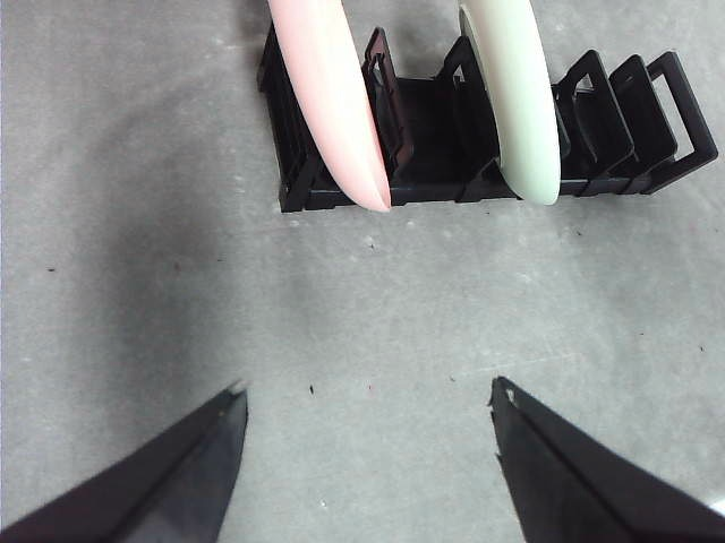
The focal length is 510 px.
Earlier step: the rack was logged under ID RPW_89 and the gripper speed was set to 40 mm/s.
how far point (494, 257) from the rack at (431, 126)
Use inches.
5.1 in

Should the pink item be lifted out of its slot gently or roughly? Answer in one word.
Gently

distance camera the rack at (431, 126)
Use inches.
18.1 in

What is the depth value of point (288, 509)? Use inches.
12.9 in

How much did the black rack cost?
The photo doesn't show what the rack cost, so I can't tell.

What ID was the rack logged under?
RPW_89

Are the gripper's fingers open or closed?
Open, with nothing between them

